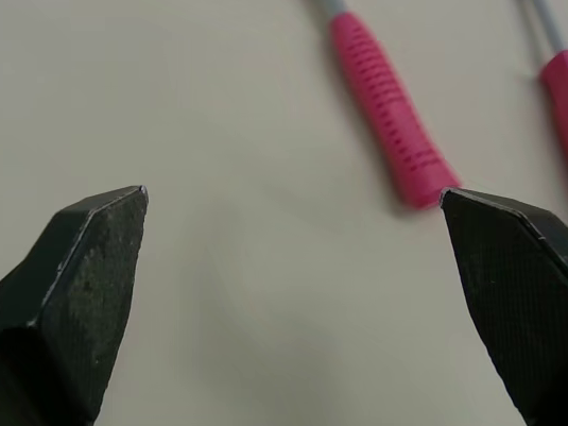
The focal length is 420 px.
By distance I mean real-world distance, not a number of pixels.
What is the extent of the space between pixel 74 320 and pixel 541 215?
3.03 inches

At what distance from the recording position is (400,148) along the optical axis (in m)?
0.181

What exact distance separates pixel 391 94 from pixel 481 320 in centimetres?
13.5

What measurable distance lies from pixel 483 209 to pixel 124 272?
72 millimetres

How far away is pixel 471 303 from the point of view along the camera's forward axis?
0.276ft

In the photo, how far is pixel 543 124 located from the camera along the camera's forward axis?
20.7 centimetres

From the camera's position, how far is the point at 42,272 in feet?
0.189

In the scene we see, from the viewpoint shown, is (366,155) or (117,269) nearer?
(117,269)

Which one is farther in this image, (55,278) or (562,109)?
(562,109)

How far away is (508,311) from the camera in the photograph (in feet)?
0.234

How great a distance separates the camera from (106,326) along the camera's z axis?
0.231ft

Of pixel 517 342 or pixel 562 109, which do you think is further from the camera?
pixel 562 109

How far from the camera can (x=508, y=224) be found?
0.239 feet

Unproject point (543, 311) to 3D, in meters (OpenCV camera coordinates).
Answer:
(0.039, 0.015, 0.063)

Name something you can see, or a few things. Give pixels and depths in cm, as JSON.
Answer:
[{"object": "hammer handle", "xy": [388, 122], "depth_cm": 18.7}]

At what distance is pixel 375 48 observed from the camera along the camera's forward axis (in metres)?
0.207

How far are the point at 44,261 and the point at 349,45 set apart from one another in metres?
0.187

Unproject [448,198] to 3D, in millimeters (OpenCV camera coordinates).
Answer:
(39, -3, 99)
